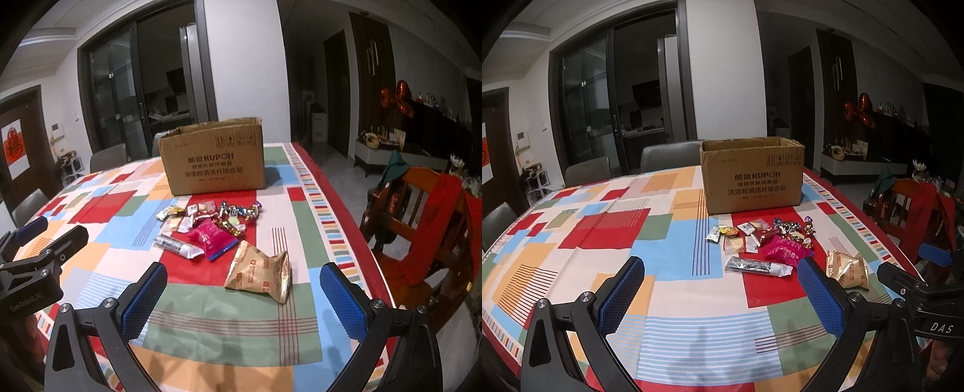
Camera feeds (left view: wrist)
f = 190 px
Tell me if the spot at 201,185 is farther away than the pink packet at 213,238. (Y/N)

Y.

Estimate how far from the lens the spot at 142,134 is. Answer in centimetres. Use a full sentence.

From the viewpoint of this photo, the spot at 142,134 is 159.5 centimetres away.

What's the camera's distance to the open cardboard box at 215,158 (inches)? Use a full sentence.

The open cardboard box at 215,158 sits 15.2 inches from the camera.

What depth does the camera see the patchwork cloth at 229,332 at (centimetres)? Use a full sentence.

From the viewpoint of this photo, the patchwork cloth at 229,332 is 17.2 centimetres away.

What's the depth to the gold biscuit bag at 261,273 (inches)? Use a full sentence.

The gold biscuit bag at 261,273 is at a depth of 7.9 inches.

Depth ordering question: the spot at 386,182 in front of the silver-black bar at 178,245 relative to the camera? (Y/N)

N.

